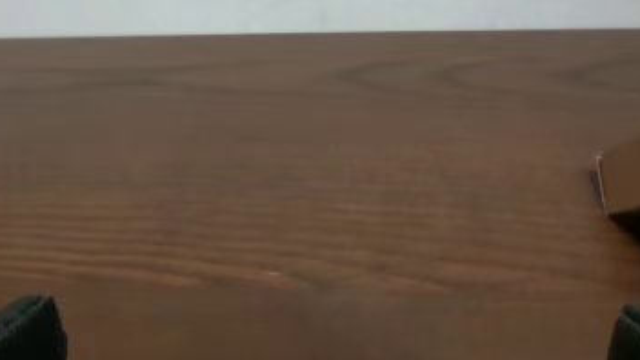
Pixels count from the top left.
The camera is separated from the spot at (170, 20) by 24.3 inches.
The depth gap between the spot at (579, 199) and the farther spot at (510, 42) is 7.5 inches.
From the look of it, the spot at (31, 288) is 13.5 inches from the camera.
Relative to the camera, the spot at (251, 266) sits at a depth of 13.6 inches.
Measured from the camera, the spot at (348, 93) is 19.6 inches away.
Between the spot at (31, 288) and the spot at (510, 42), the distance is 18.0 inches.
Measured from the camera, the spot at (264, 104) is 19.4 inches away.
